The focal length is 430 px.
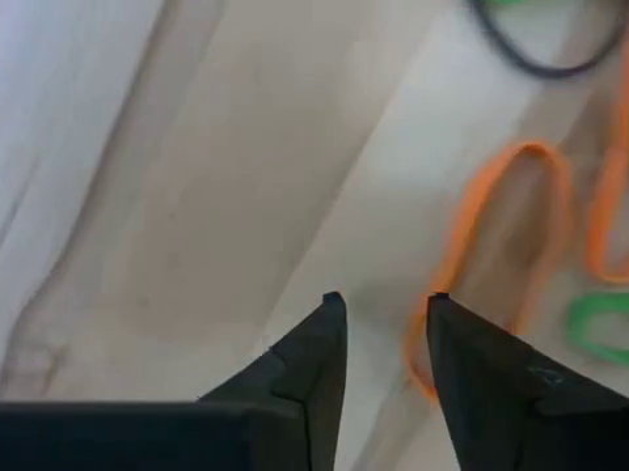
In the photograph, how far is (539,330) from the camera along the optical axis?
11.5 cm

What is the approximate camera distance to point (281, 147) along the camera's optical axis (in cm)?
10.6

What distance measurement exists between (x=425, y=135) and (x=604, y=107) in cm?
4.7

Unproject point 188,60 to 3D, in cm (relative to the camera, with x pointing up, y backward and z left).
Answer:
(4.1, -10.2, 2.9)

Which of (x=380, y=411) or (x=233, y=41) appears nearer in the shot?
(x=233, y=41)

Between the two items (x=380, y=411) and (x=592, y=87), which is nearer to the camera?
(x=592, y=87)

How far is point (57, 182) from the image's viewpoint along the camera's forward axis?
4.29 inches

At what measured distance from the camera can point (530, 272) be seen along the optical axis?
0.367 ft

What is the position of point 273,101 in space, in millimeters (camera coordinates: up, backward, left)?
(32, -104, 10)

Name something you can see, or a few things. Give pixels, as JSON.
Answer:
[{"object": "orange rubber band", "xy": [490, 249]}]

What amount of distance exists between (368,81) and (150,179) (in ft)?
0.193

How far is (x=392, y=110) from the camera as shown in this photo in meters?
0.104

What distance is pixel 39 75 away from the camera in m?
0.104

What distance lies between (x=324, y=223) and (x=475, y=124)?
45mm

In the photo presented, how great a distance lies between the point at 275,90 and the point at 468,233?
0.061 meters

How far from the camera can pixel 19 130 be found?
106 mm

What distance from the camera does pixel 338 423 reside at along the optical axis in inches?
3.47
